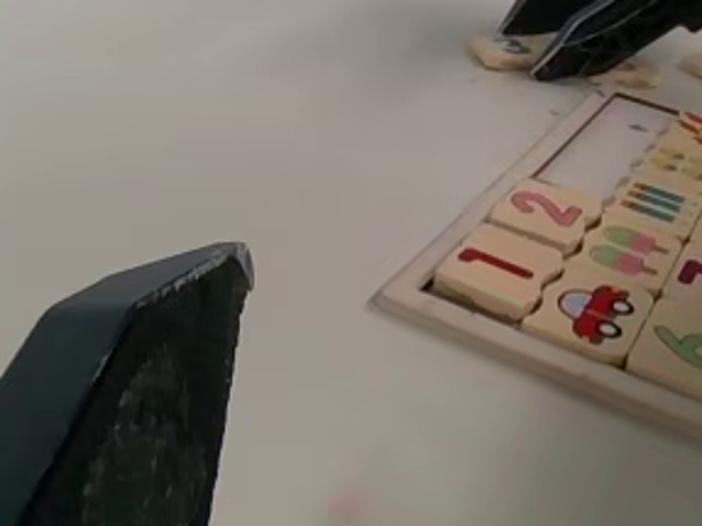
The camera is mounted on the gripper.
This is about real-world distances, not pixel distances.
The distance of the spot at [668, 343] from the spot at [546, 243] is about 5.3 centimetres.
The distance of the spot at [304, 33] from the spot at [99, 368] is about 36.5 centimetres.
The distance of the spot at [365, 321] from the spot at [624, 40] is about 22.3 centimetres.
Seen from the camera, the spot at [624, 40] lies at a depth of 40.4 centimetres.
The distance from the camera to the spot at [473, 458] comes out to 21.2 centimetres.
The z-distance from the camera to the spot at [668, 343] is 24.8 centimetres.
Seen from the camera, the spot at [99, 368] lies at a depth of 7.1 centimetres.
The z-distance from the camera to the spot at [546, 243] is 28.7 centimetres.
